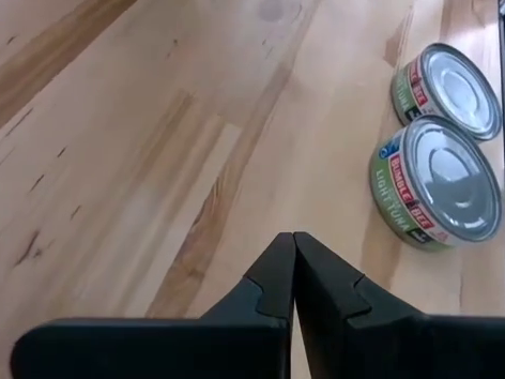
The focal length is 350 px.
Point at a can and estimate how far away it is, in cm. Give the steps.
Position in the image: (431, 177)
Edge pixels: (399, 131), (468, 242)
Span in the image = √((468 − 399)² + (242 − 131)²) = 131 px
True span ≈ 7.4 cm
Depth = focal length × true span ÷ span in the image = 350 × 7.4 ÷ 131 = 19.8 cm
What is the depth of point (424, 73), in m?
0.24
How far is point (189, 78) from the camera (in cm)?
18.4
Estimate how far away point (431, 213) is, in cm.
18.7
